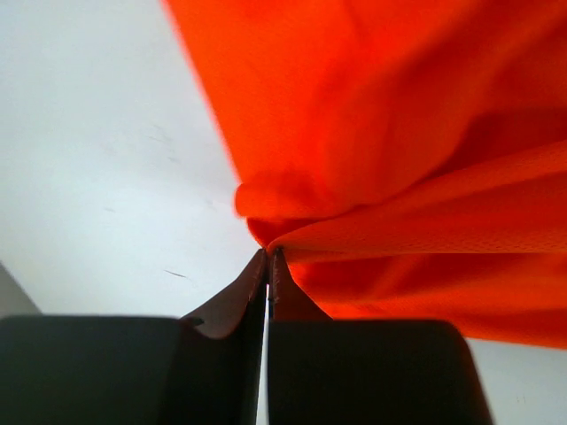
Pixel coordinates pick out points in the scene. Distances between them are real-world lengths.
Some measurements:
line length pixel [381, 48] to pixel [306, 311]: 9 centimetres
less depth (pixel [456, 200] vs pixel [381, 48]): pixel [381, 48]
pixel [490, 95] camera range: 11 centimetres
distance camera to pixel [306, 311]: 8 centimetres
